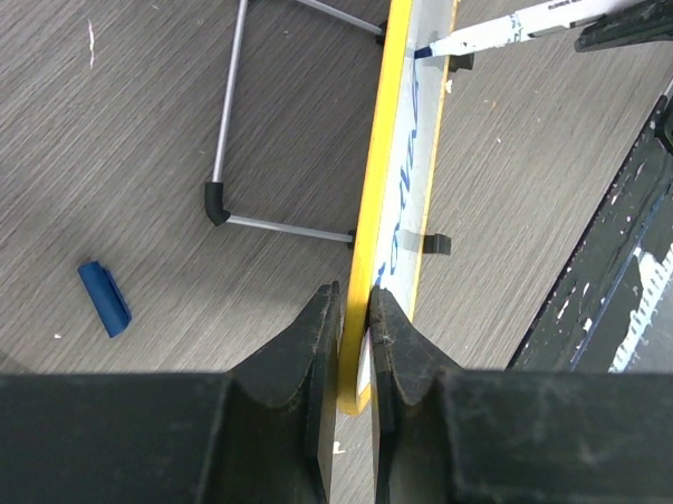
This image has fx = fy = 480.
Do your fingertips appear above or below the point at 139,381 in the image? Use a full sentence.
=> In the image, the fingertips are above the point at 139,381.
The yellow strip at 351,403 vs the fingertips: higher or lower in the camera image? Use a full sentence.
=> The yellow strip at 351,403 is lower in the camera image.
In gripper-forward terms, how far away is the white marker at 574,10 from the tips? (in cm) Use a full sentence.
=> Along where the gripper points, the separation between its tips and the white marker at 574,10 is 7 cm.
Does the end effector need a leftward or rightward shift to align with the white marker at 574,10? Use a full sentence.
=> Relative to the end effector, the white marker at 574,10 falls on the right.
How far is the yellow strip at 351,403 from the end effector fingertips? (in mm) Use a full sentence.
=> The gap between the jaw tips and the yellow strip at 351,403 is about 32 mm.
